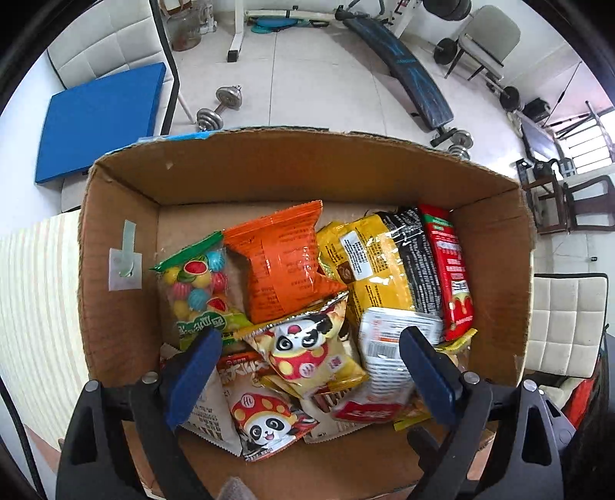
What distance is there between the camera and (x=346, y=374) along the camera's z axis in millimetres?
148

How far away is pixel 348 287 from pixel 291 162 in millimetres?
105

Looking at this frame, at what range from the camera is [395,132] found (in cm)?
107.5

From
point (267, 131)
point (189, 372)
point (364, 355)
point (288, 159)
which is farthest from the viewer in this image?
point (364, 355)

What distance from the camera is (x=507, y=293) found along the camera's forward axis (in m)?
0.16

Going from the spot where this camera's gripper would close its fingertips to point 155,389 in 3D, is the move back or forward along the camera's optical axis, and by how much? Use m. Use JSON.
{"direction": "back", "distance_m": 0.070}

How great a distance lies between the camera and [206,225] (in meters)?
0.19

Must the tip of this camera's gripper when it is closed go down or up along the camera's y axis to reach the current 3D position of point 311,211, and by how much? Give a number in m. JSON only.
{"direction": "up", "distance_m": 0.071}

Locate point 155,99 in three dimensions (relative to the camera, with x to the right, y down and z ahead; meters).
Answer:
(-0.379, -0.402, 0.401)

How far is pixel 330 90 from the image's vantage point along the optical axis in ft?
3.38

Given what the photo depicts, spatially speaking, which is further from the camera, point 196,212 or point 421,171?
point 196,212

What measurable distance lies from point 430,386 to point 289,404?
0.410 ft

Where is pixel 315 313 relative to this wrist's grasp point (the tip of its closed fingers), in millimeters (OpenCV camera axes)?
(6, 0, 24)

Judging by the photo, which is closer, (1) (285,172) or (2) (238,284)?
(1) (285,172)

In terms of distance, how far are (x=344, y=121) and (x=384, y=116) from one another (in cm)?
25.4

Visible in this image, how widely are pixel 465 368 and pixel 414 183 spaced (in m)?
0.21

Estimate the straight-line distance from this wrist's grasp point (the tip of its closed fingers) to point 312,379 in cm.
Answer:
4.3

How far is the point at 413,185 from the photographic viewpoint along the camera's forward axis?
0.17 metres

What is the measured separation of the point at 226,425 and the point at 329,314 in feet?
0.39

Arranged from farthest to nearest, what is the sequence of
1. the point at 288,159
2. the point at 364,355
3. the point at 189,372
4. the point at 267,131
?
the point at 364,355
the point at 288,159
the point at 267,131
the point at 189,372

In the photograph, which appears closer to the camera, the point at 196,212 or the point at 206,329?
the point at 206,329

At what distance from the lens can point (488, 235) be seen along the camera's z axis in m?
0.18

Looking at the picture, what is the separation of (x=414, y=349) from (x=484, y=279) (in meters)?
0.17

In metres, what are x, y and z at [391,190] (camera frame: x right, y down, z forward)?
(0.069, -0.056, 0.177)

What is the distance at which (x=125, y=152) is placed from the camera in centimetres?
9.2

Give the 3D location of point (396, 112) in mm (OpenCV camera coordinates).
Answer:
(509, -833, 1088)

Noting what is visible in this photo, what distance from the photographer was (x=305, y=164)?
13.6 cm
